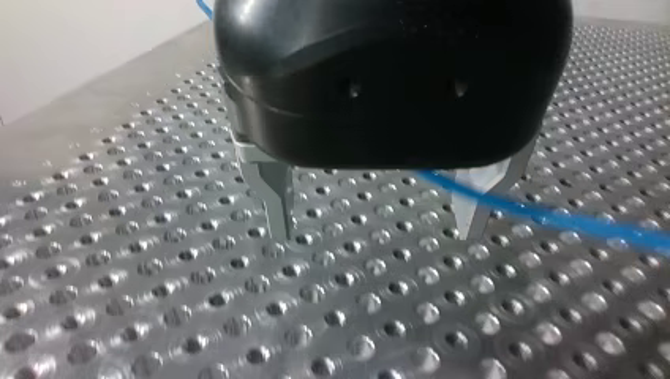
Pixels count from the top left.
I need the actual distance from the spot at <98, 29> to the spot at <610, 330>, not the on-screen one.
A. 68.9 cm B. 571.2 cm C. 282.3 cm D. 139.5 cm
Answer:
D
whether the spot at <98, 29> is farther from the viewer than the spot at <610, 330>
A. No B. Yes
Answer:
B
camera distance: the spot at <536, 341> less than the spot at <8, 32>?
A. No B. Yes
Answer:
B
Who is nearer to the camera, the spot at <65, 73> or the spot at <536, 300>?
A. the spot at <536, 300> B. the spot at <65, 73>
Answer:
A
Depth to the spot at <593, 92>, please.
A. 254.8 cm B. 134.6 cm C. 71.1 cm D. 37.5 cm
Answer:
D
